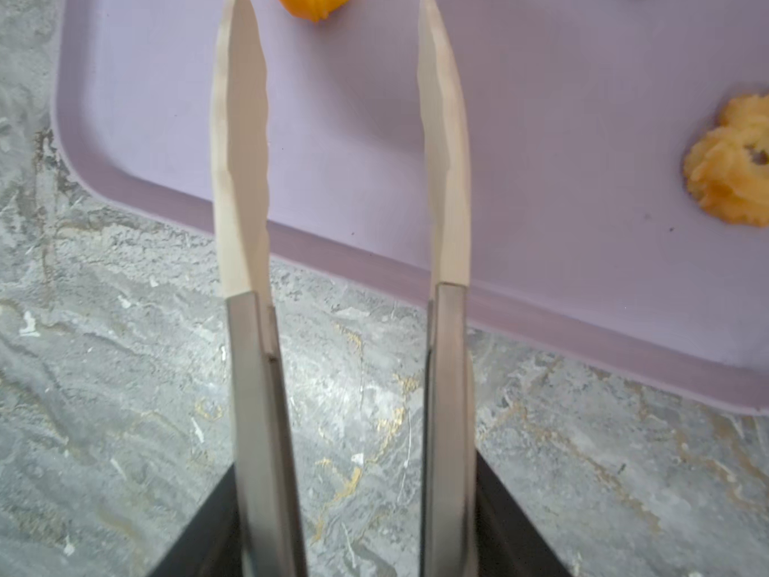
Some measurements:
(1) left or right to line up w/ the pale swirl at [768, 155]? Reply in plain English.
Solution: To bring the tool in line with the pale swirl at [768, 155], nudge it right.
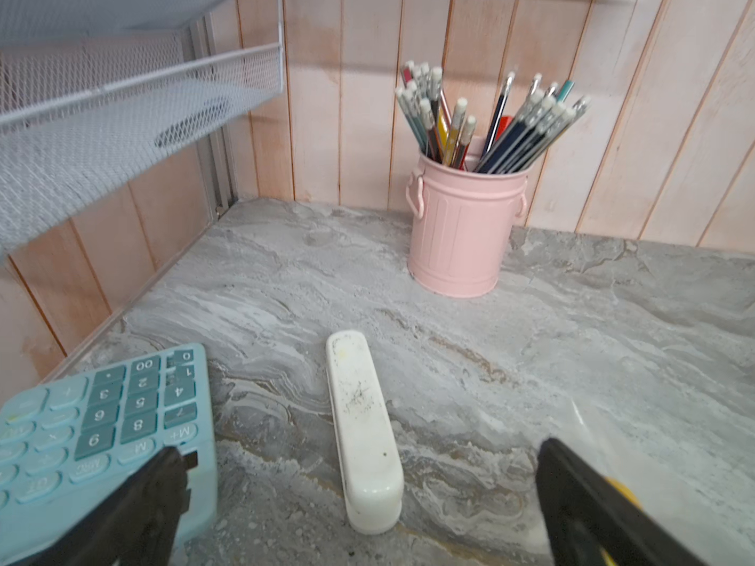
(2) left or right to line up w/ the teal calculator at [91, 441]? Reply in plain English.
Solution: To bring the tool in line with the teal calculator at [91, 441], nudge it left.
